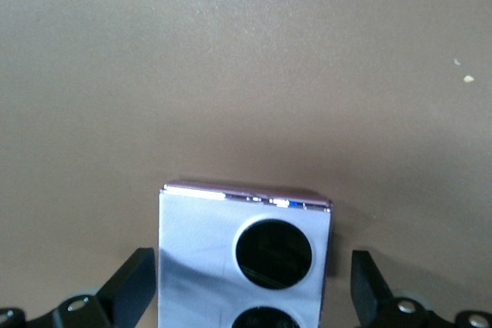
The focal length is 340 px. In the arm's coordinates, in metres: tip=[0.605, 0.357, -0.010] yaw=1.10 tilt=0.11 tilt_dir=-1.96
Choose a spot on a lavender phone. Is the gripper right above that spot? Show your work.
Lavender phone: at (244, 265)
Where the gripper would land: (256, 258)
Gap right in the picture ~ -0.002 m
Gap up in the picture ~ 0.008 m (measured in the arm's xy plane; from this camera angle, the point appears below the landing spot)
Picture right, in the arm's axes = (cos(yaw), sin(yaw)) = (cos(1.10), sin(1.10)) = (0.454, 0.891)
Picture up, in the arm's axes = (-sin(yaw), cos(yaw)) = (-0.891, 0.454)
Move = gap right * picture right + gap up * picture up = -0.002 * (0.454, 0.891) + 0.008 * (-0.891, 0.454) = (-0.008, 0.002) m
Target = tip + move = (0.605, 0.357) + (-0.008, 0.002) = (0.597, 0.359) m
Length of the move = sqrt((-0.008)**2 + 0.002**2) = 0.008 m
Lined up (within 0.02 m)? 0.008 < 0.02, so yes
